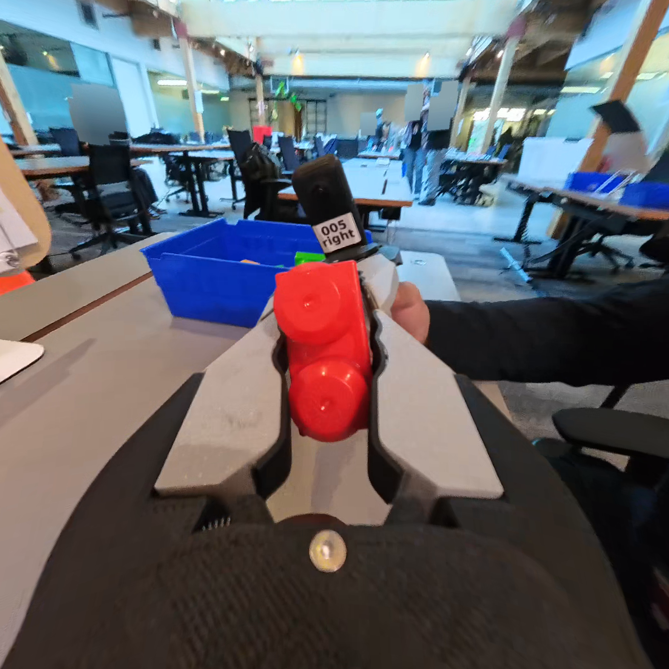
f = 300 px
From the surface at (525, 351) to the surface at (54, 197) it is five hundred ninety-five centimetres.
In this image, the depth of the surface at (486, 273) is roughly two hundred eighty-one centimetres.
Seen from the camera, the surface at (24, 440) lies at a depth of twenty-six centimetres.
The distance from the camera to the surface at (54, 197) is four hundred twenty-one centimetres.
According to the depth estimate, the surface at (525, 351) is thirty-six centimetres from the camera.
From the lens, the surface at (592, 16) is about four hundred eighty-three centimetres away.
